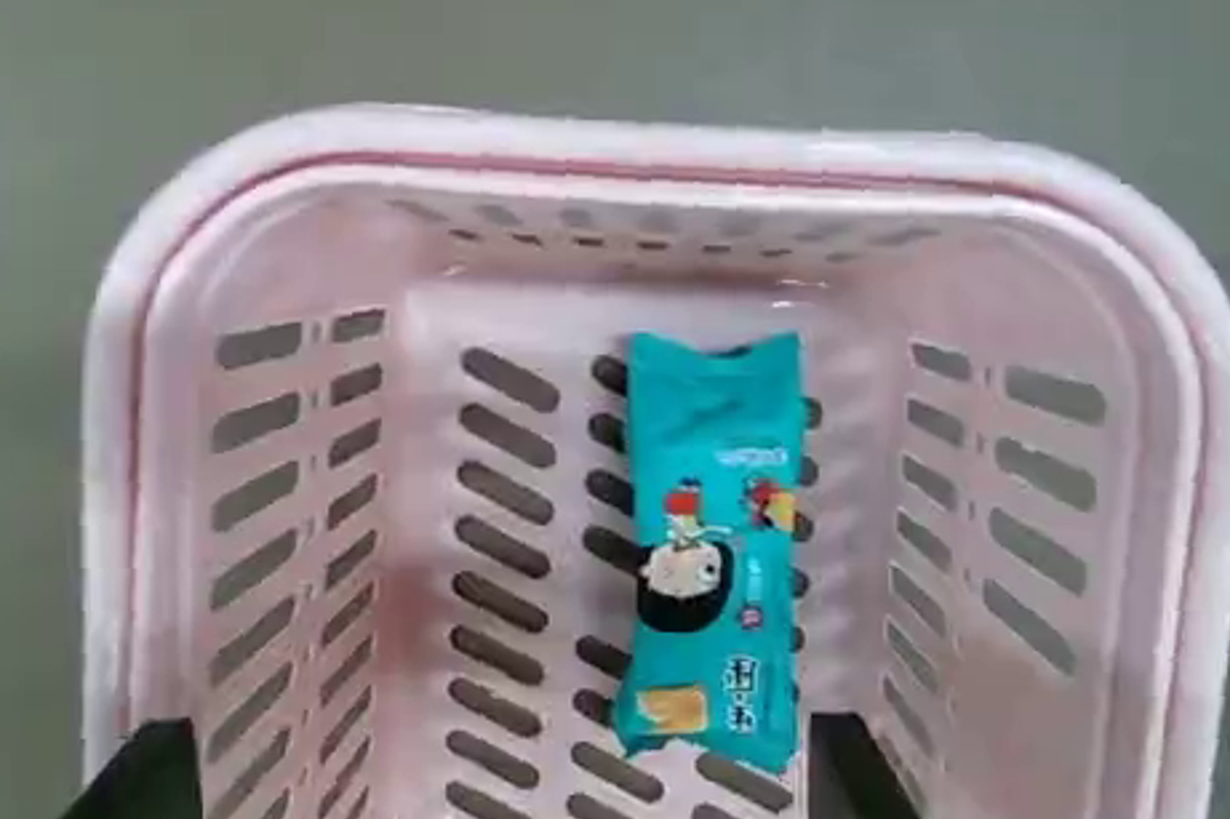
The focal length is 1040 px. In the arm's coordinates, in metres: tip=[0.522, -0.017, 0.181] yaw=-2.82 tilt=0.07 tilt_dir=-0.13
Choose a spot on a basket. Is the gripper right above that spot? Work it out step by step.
Basket: at (361, 548)
Going straight down, the gripper lands at: (580, 484)
Error right in the picture ≈ -0.062 m
Error up in the picture ≈ -0.013 m
Picture right, in the arm's axes = (cos(yaw), sin(yaw)) = (cos(-2.82), sin(-2.82)) = (-0.949, -0.316)
Picture up, in the arm's axes = (-sin(yaw), cos(yaw)) = (0.316, -0.949)
Move = error right · picture right + error up · picture up = -0.062 · (-0.949, -0.316) + (-0.013) · (0.316, -0.949) = (0.055, 0.032) m
New position = tip + move = (0.522, -0.017) + (0.055, 0.032) = (0.577, 0.015) m
Length of the move = √(0.055² + 0.032²) = 0.064 m
Lined up (within 0.02 m)? 0.064 ≥ 0.02, so no
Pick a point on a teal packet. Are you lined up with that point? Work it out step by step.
Teal packet: at (716, 420)
Going straight down, the gripper lands at: (580, 484)
Error right in the picture ≈ 0.041 m
Error up in the picture ≈ 0.024 m
Picture right, in the arm's axes = (cos(yaw), sin(yaw)) = (cos(-2.82), sin(-2.82)) = (-0.949, -0.316)
Picture up, in the arm's axes = (-sin(yaw), cos(yaw)) = (0.316, -0.949)
Move = error right · picture right + error up · picture up = 0.041 · (-0.949, -0.316) + 0.024 · (0.316, -0.949) = (-0.031, -0.036) m
New position = tip + move = (0.522, -0.017) + (-0.031, -0.036) = (0.491, -0.053) m
Length of the move = √((-0.031)² + (-0.036)²) = 0.048 m
Lined up (within 0.02 m)? 0.048 ≥ 0.02, so no
